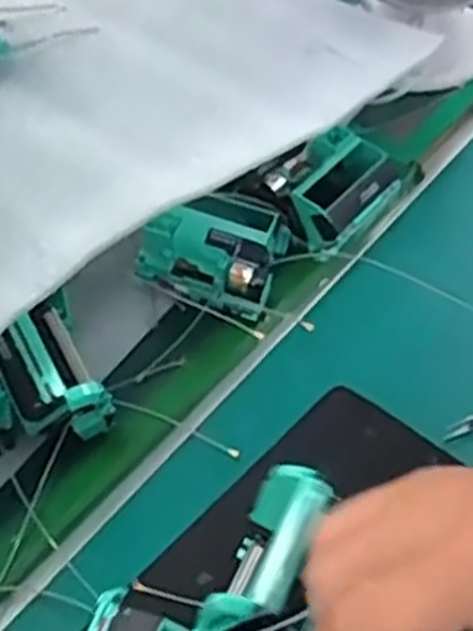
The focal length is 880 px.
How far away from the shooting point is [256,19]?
1.620ft

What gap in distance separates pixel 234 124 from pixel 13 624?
24.8cm

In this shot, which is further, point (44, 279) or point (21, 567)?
point (21, 567)

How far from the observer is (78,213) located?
37.2 centimetres

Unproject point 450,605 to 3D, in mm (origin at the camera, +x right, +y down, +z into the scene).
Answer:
(62, 84, 251)

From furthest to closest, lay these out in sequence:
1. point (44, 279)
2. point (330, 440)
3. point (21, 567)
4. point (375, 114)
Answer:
point (375, 114), point (330, 440), point (21, 567), point (44, 279)

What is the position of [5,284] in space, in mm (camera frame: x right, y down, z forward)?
(-89, -12, 345)

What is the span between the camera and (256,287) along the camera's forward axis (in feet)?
1.454

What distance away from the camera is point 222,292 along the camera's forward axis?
45.0 cm

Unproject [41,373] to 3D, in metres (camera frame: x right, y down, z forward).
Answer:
(-0.080, 0.024, 0.366)

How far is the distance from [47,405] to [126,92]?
0.585ft

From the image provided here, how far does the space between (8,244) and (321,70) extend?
0.197 m

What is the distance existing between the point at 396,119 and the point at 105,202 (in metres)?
0.279

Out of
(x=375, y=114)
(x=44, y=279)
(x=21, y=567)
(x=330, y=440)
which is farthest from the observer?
(x=375, y=114)

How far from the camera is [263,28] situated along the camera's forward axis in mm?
488

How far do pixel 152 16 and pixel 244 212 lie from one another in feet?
0.445

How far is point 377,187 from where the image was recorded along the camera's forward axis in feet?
1.584

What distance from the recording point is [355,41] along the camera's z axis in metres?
0.475

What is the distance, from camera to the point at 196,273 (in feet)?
1.481

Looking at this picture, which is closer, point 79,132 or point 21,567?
point 21,567

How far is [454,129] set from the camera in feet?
1.956
